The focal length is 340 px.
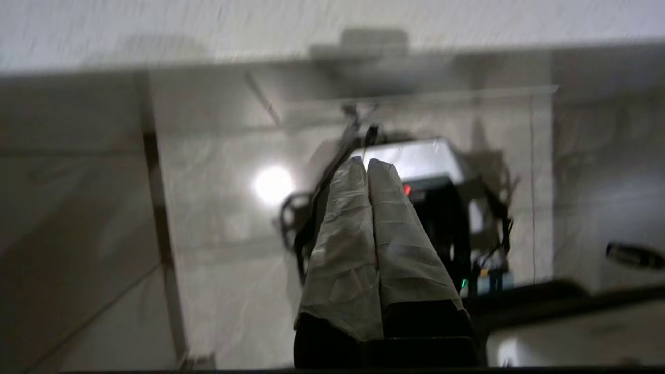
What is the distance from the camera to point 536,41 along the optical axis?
0.800 feet

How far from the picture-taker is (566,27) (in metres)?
0.243

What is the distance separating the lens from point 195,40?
215 mm

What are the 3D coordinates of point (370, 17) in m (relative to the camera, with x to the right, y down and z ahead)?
(0.022, -0.115, 0.225)

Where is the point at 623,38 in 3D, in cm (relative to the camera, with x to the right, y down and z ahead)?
(21.0, -11.2, 25.1)

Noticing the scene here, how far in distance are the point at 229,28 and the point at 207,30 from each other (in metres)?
0.014

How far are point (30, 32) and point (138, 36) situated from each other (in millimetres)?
61

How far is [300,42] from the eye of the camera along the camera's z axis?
0.222 m

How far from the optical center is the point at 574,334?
30.4cm

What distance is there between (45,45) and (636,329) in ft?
1.627

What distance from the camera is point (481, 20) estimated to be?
235mm

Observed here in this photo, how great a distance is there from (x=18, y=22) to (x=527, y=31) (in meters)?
0.327

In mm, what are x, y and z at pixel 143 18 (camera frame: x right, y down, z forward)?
(-120, -107, 209)

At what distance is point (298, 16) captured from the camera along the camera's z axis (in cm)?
22.0

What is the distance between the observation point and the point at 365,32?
0.742 feet

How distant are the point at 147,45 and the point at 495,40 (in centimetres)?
23.3

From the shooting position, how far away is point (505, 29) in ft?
0.781
